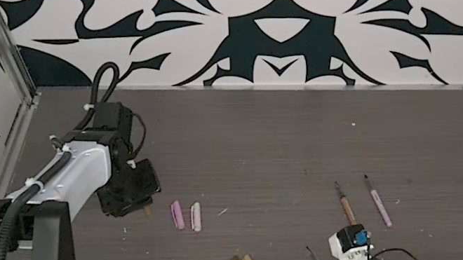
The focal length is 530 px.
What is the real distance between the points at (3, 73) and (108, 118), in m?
0.535
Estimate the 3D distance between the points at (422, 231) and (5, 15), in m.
0.957
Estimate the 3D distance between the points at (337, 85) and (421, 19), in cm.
24.2
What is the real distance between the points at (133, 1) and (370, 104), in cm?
57.8
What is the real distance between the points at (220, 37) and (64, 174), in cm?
64.3
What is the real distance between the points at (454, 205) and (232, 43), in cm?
57.4
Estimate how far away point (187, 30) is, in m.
1.156
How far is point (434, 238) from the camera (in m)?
0.998
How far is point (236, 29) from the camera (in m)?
1.154
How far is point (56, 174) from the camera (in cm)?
60.1
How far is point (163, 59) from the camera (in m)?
1.217
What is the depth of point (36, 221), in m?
0.517
